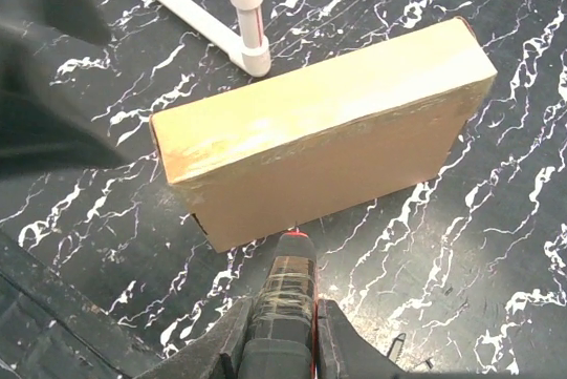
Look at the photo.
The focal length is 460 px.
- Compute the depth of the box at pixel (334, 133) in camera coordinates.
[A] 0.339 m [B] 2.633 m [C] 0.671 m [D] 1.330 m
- [A] 0.339 m
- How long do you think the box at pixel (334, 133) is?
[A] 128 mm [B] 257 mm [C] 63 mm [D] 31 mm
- [B] 257 mm
